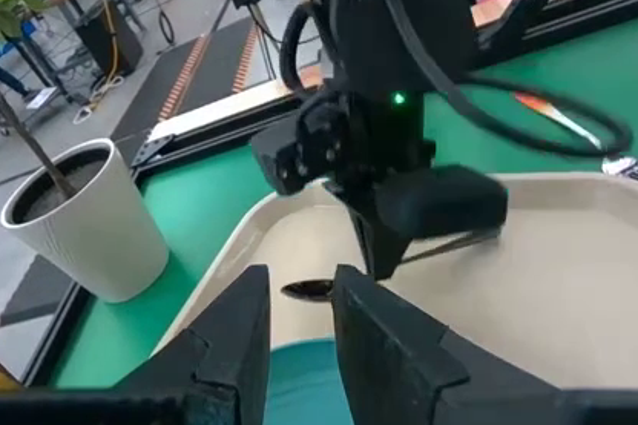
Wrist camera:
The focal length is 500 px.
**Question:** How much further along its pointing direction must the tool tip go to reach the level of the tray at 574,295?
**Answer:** The tray at 574,295 lies ahead of the gripper tips, along the gripper axis, by 7.5 inches.

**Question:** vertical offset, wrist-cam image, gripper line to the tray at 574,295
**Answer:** Viewed through the wrist-mounted camera, the tray at 574,295 is displaced vertically from the gripper's boresight by 4.6 inches down.

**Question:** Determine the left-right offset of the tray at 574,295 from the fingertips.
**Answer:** In the left-right direction, the tray at 574,295 is displaced from the claw by 7.9 inches to the right.

